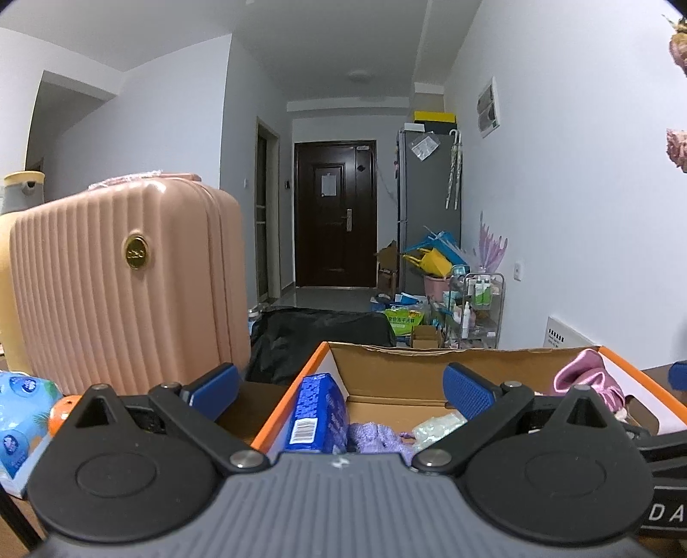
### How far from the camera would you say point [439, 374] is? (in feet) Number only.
1.0

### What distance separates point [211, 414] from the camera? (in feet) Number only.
0.3

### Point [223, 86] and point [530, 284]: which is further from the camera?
point [223, 86]

